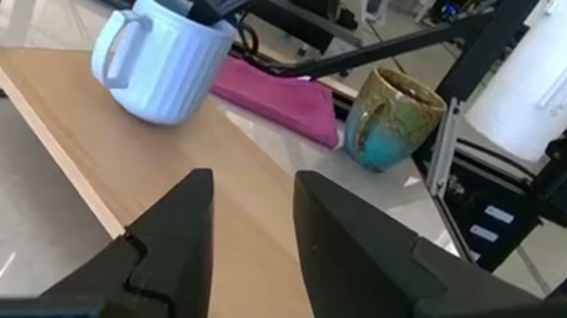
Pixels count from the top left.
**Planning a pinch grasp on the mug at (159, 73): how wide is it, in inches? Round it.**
About 4 inches.

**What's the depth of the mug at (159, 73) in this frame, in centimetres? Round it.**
About 39 centimetres.

